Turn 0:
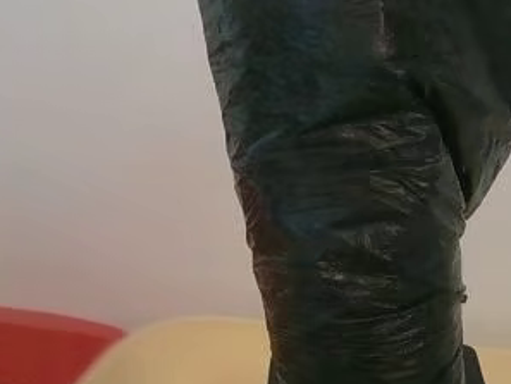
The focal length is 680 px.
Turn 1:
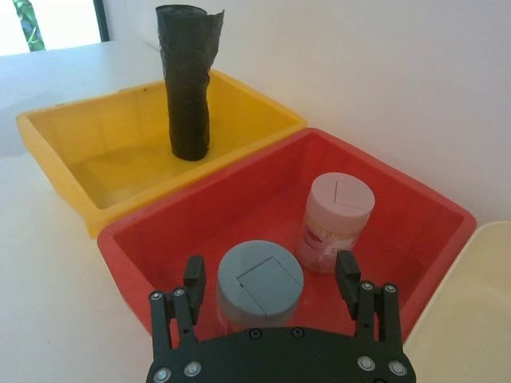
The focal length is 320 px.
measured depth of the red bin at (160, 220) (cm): 23.5
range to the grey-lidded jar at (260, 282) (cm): 17.7
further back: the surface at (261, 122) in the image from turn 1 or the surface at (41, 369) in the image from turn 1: surface at (261, 122) in the image from turn 1
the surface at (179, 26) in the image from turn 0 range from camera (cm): 42.2
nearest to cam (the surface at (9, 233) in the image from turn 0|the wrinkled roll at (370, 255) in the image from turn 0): wrinkled roll at (370, 255) in the image from turn 0
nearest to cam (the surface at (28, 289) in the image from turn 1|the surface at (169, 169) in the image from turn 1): surface at (28, 289) in the image from turn 1
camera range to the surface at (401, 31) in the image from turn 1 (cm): 30.7
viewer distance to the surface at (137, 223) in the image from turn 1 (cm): 22.0
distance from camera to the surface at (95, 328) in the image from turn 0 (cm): 41.7
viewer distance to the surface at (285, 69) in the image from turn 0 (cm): 10.6
